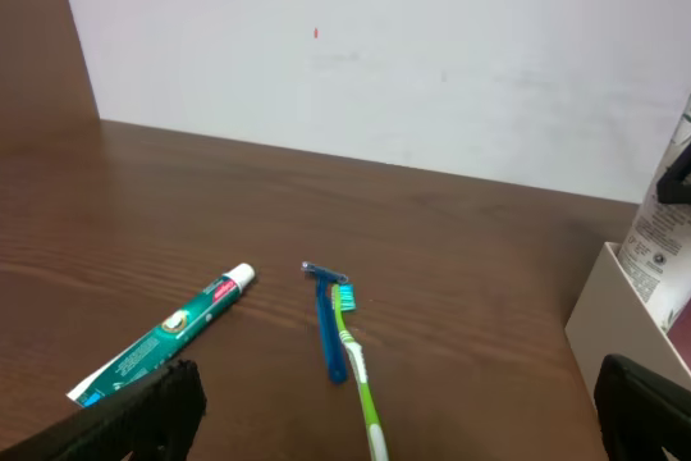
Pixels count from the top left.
How far should the jaws open to grab the teal toothpaste tube? In centimeters, please.
Answer:
approx. 2.4 cm
At what distance from the camera does the green toothbrush appear? In centimeters, please.
Answer:
approx. 36.0 cm
